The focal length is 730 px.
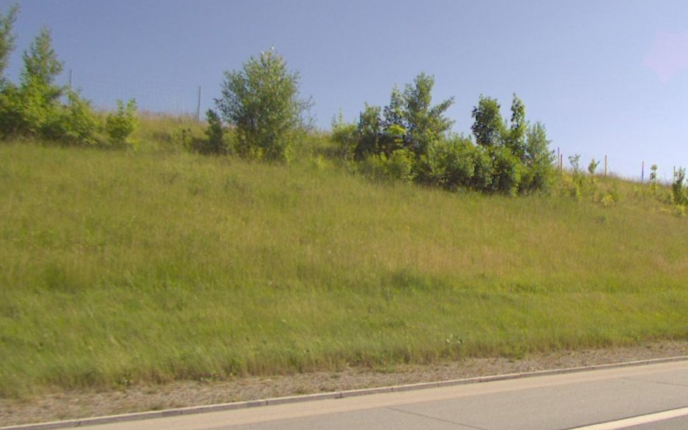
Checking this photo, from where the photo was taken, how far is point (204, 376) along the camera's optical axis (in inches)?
424

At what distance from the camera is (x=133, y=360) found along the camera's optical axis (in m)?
10.5

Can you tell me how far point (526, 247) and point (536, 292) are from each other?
365cm

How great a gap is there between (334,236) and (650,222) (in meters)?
18.5

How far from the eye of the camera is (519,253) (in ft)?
68.3

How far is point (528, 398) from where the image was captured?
30.3ft

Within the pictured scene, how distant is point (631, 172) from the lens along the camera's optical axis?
1748 inches

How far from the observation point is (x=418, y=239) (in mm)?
19116

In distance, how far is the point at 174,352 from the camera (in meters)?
10.9

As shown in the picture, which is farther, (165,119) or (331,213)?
(165,119)

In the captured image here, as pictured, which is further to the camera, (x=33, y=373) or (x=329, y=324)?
(x=329, y=324)

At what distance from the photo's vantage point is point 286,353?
38.7 ft

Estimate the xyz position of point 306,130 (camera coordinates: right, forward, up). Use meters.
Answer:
(-1.42, 30.27, 3.24)

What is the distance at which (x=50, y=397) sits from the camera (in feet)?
30.9

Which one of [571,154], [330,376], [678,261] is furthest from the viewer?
[571,154]

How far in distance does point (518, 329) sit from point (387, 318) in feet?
10.3

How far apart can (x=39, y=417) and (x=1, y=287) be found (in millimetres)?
3779

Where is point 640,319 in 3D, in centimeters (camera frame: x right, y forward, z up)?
(773, 1809, -260)

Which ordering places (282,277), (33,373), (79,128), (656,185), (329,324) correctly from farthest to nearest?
(656,185) > (79,128) > (282,277) > (329,324) > (33,373)

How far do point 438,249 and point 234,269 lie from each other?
6495mm

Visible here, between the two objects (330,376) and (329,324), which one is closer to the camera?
(330,376)

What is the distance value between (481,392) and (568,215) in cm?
1815

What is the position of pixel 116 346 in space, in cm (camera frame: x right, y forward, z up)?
(-317, 1067, -182)
